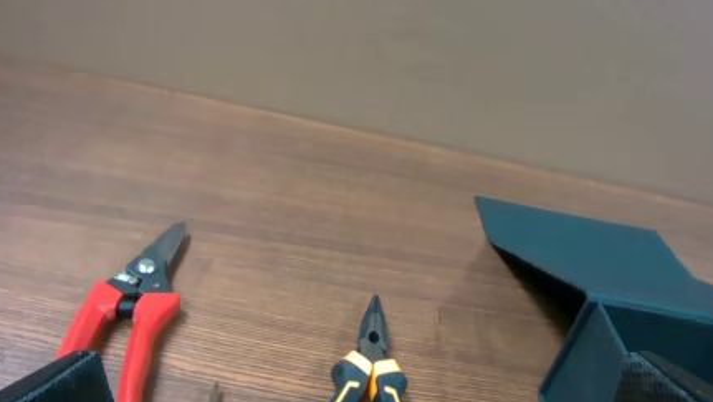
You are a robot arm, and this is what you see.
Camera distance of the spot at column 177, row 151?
Roughly 49.6 centimeters from the viewpoint.
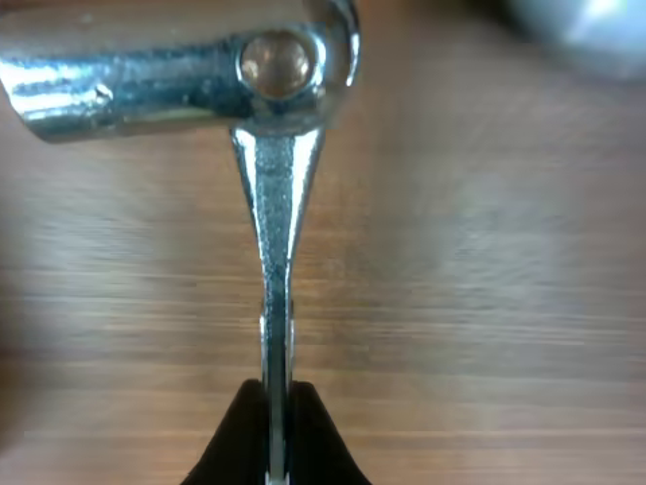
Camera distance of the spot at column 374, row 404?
Roughly 13.8 centimeters from the viewpoint.
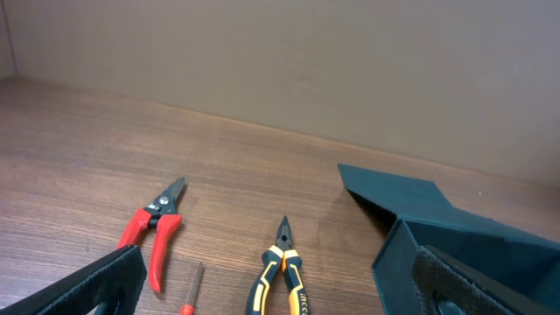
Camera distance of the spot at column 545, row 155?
Roughly 64.3 centimeters from the viewpoint.
